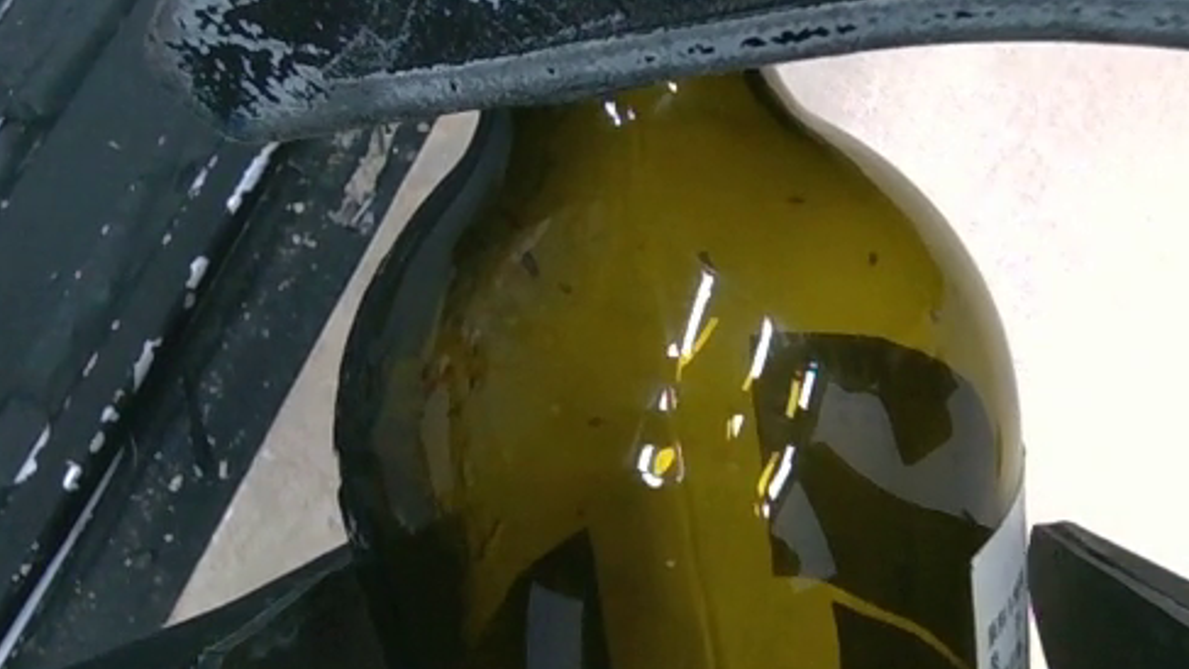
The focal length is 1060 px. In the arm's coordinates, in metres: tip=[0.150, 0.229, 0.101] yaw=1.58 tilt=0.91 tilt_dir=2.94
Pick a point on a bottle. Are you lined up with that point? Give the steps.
Bottle: pixel (679, 428)
Spot straight below the gripper: (722, 545)
Gap right in the image ≈ -0.020 m
Gap up in the image ≈ 0.015 m
Image right, in the arm's axes = (cos(yaw), sin(yaw)) = (cos(1.58), sin(1.58)) = (-0.009, 1.000)
Image up, in the arm's axes = (-sin(yaw), cos(yaw)) = (-1.000, -0.009)
Move = gap right × image right + gap up × image up = -0.020 × (-0.009, 1.000) + 0.015 × (-1.000, -0.009) = (-0.015, -0.020) m
New position = tip + move = (0.150, 0.229) + (-0.015, -0.020) = (0.135, 0.209) m
Length of the move = √((-0.015)² + (-0.020)²) = 0.025 m
Lined up (within 0.02 m)? 0.025 ≥ 0.02, so no
